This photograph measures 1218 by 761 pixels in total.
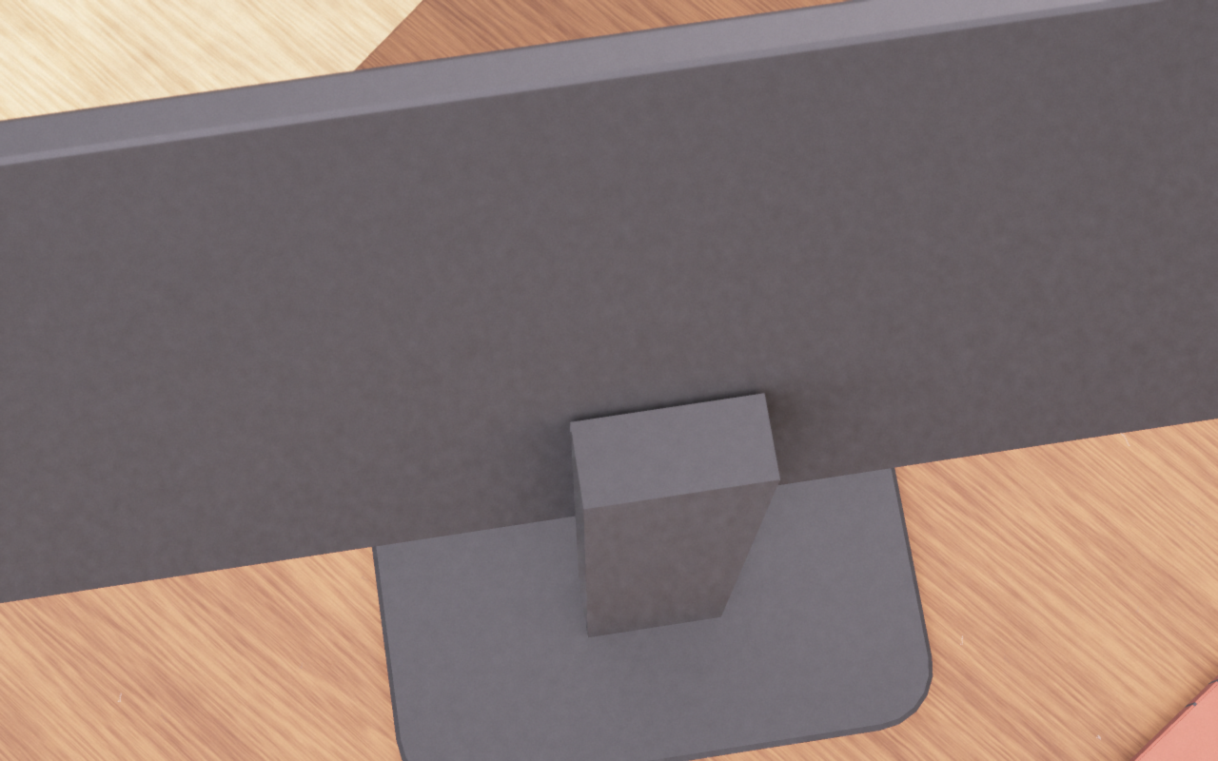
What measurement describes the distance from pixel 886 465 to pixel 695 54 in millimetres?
380

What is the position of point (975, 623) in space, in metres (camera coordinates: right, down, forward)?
(0.152, 0.101, 0.819)

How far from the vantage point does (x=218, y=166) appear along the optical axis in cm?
34.0

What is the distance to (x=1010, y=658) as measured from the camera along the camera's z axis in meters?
0.815

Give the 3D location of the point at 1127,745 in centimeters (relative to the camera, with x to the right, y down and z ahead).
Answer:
(21.1, 14.9, 80.6)

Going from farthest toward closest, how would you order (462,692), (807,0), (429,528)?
(807,0) → (462,692) → (429,528)

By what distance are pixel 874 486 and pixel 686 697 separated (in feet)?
0.386

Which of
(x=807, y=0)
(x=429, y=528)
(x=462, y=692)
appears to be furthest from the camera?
(x=807, y=0)

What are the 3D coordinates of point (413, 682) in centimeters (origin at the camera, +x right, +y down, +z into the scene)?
(-7.9, 12.2, 80.1)

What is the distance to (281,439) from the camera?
20.75 inches

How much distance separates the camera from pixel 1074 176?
16.42 inches

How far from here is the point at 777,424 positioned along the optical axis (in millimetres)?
602

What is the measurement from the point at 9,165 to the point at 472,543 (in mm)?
502

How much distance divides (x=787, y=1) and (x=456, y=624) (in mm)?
316

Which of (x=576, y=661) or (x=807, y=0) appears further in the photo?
(x=807, y=0)

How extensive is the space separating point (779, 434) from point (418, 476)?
0.113 m

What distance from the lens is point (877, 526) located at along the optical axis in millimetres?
819

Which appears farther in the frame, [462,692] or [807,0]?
[807,0]

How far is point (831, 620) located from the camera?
80.9 cm

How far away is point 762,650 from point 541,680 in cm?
9.1

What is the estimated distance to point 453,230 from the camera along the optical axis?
390 mm

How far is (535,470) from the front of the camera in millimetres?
611

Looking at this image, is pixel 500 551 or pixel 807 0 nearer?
pixel 500 551
